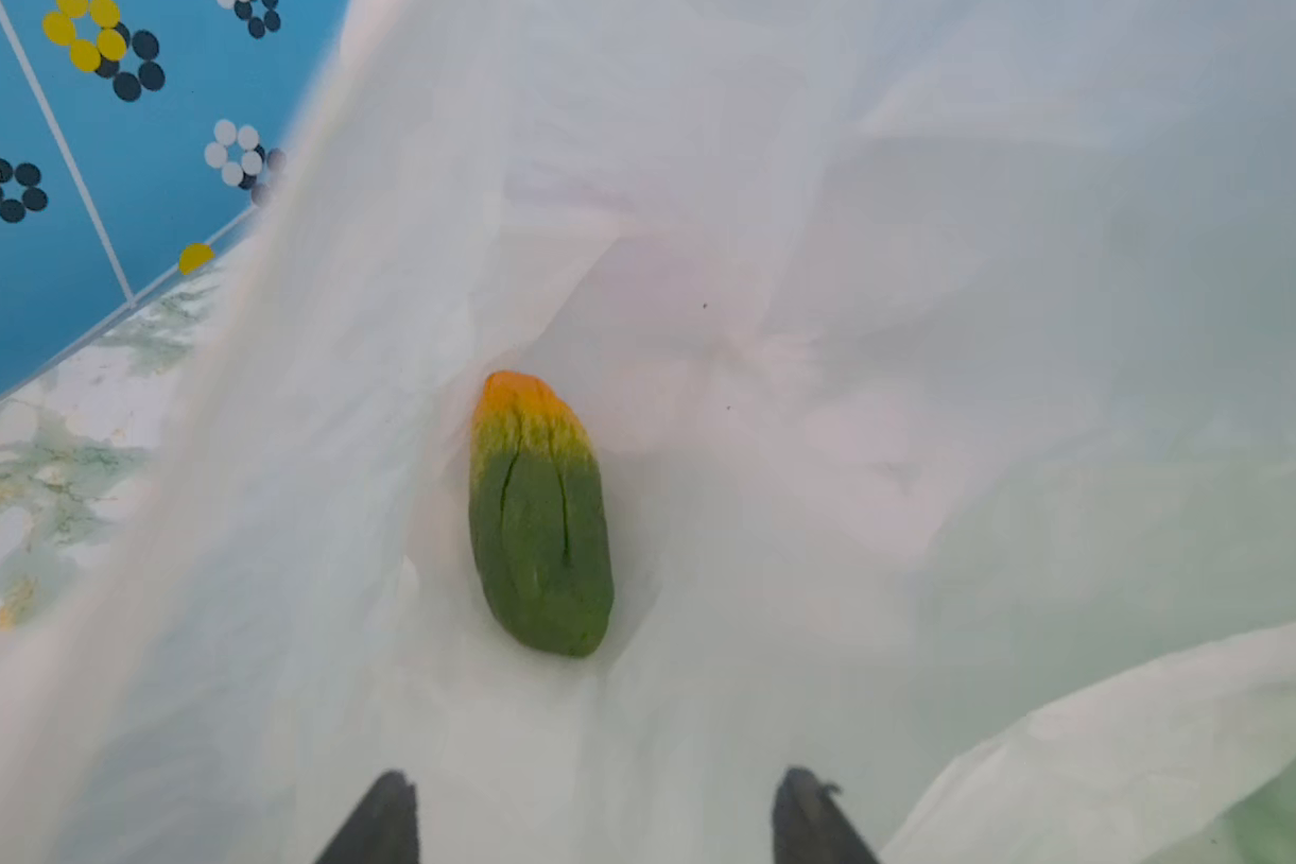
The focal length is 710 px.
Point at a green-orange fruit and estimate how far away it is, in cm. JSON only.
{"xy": [540, 516], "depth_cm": 26.1}
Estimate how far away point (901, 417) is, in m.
0.315
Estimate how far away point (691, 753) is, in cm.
23.6
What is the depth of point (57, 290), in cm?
48.5
